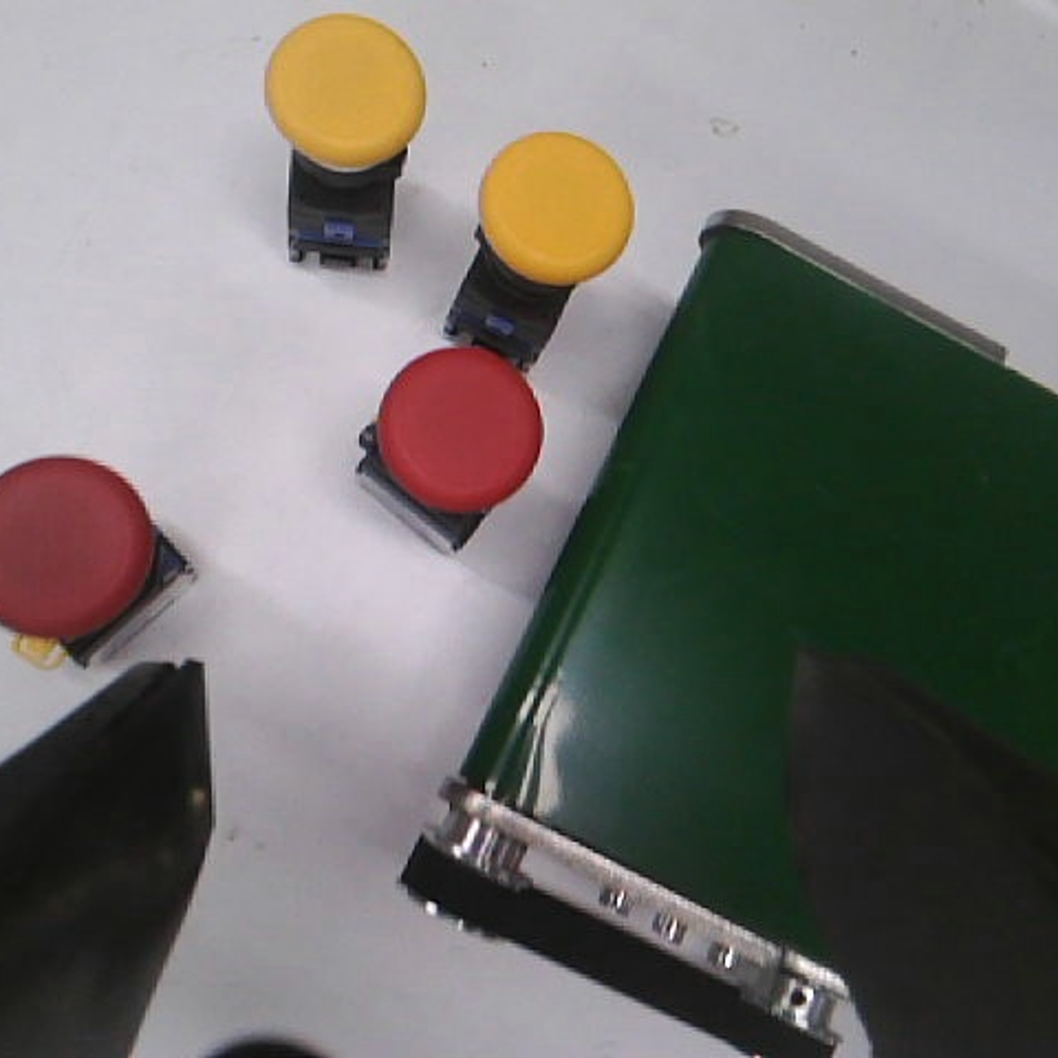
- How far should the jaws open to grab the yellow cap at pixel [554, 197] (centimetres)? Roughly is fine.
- Roughly 4cm.
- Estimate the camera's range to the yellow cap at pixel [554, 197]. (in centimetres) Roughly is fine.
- Around 26cm.
